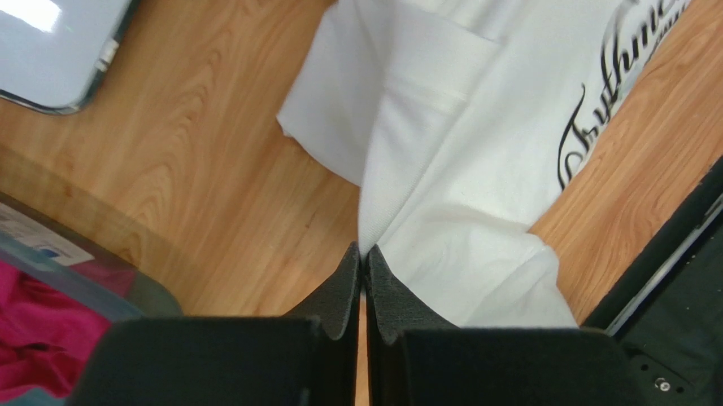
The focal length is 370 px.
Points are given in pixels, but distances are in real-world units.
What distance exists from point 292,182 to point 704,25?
1.102ft

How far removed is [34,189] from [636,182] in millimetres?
501

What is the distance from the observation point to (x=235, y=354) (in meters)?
0.03

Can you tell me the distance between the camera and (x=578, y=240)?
307mm

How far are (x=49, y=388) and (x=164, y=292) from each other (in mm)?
112

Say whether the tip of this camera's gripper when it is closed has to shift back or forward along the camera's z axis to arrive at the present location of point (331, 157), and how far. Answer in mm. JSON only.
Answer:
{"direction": "forward", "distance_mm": 123}

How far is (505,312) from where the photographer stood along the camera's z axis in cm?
28.0

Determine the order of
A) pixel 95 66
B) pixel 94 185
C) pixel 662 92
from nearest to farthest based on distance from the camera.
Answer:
1. pixel 95 66
2. pixel 662 92
3. pixel 94 185

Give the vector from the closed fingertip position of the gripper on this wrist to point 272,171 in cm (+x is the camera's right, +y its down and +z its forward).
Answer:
(-7.6, -4.7, 15.1)

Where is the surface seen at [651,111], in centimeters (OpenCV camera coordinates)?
(22.5, -7.5, 28.6)

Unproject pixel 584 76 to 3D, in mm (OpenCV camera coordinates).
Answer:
(151, -91, 253)

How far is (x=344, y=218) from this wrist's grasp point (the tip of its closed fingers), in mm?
159

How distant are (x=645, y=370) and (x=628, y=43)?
0.28 m

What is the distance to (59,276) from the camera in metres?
0.24

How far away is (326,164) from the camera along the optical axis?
0.913 ft

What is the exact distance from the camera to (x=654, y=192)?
0.30 meters

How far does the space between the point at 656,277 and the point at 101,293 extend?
44.0cm

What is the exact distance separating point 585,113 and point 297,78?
207mm

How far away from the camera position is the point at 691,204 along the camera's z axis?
0.992 feet

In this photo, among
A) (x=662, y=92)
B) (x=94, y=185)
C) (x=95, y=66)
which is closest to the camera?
(x=95, y=66)

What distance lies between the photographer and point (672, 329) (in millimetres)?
318

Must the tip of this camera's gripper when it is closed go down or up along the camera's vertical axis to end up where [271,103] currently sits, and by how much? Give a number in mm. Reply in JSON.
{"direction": "up", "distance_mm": 100}

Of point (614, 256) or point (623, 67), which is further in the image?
point (614, 256)

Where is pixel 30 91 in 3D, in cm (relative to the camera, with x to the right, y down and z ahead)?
(-22.7, -7.8, 24.5)

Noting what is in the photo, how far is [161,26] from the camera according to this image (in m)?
0.28

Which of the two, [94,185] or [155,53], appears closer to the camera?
[155,53]
